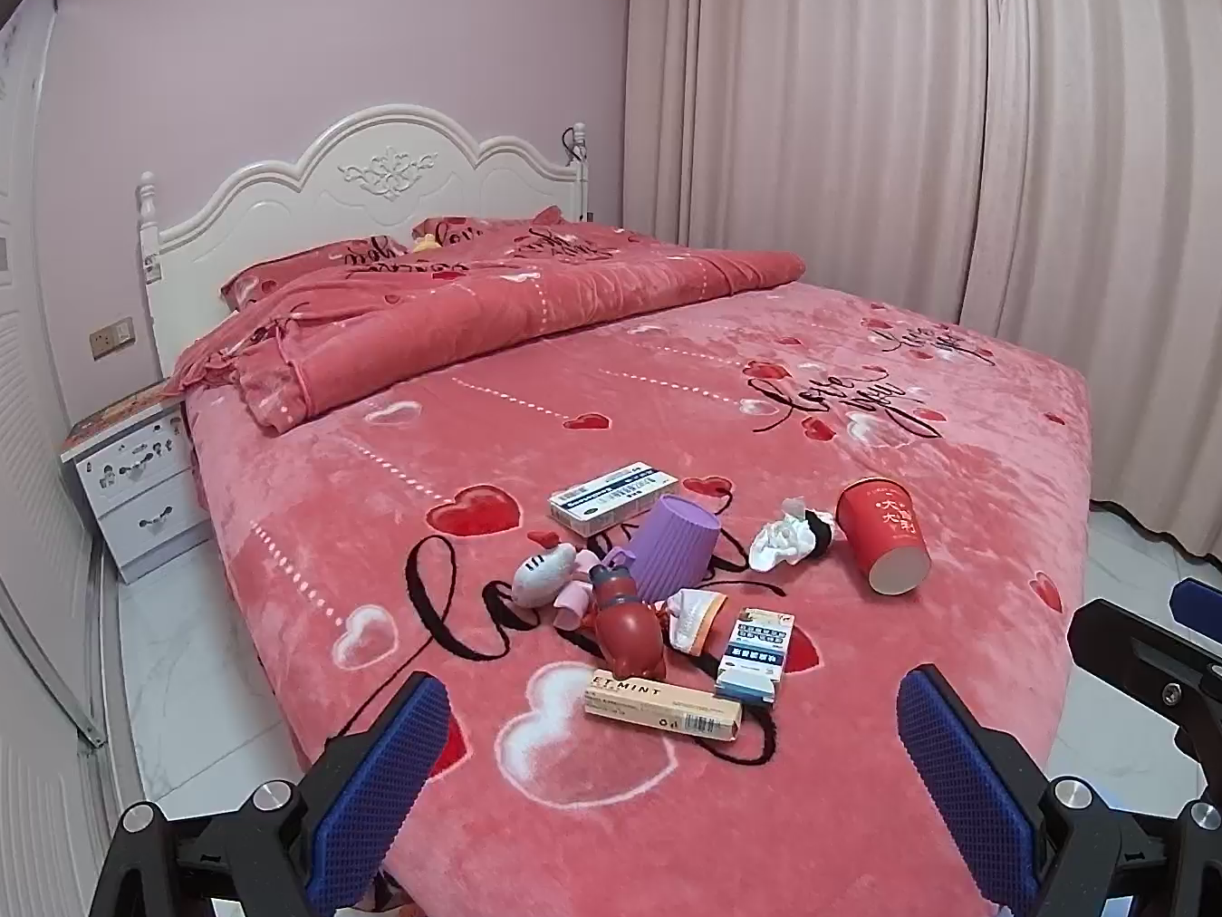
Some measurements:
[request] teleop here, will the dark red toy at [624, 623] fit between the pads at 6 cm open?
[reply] yes
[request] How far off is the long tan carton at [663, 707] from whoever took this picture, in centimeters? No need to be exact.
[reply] 30
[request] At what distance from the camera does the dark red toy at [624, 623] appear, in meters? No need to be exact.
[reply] 0.34
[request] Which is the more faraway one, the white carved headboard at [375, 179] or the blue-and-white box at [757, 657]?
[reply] white carved headboard
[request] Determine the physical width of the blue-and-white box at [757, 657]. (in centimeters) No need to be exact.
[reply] 4
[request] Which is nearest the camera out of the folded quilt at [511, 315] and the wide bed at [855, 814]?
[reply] wide bed
